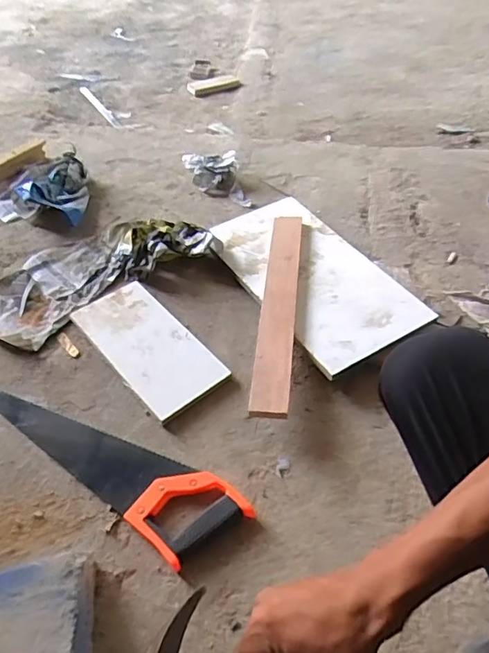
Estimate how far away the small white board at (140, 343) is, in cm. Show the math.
Edge pixels: (105, 294), (199, 398)
Actual span ≈ 22.9 cm
Span in pixels = √((199 - 105)² + (398 - 294)²) = 140 px
Focal length ≈ 520 px
Distance = focal length × actual span / span in pixels = 520 × 22.9 / 140 = 85.1 cm
